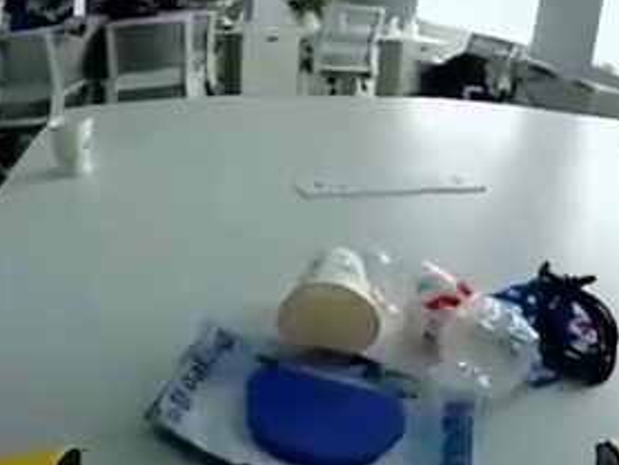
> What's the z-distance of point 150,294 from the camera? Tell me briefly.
Maybe 0.413m.
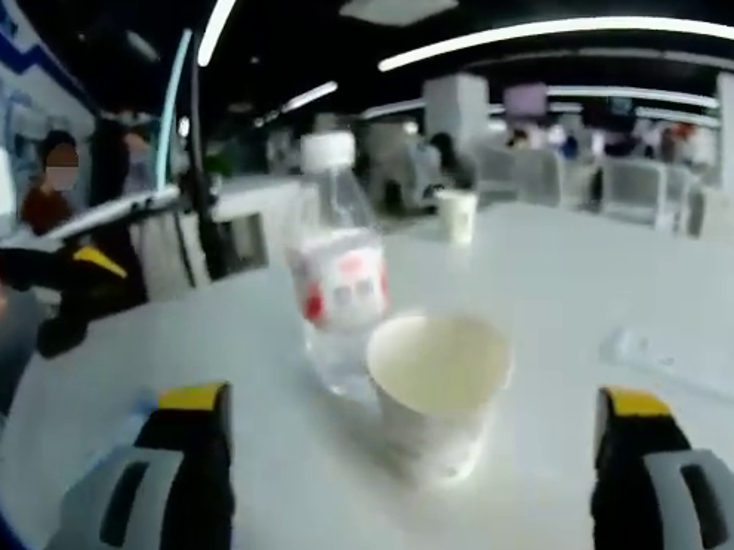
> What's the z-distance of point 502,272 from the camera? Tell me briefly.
Maybe 0.389m.
